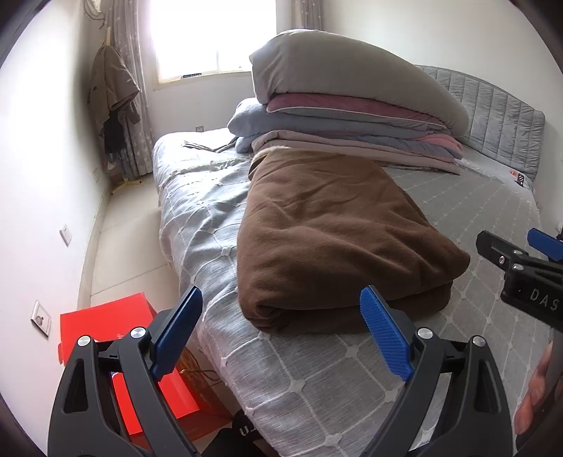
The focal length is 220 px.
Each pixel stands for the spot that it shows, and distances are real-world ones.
range pixel (160, 154) to pixel (235, 70) ... 180.1 centimeters
pixel (246, 271) observed depth ... 21.7 centimeters
deeper of pixel (162, 175) and pixel (227, 342) ... pixel (162, 175)
pixel (162, 175)–pixel (337, 355) distance ... 78.5 centimeters
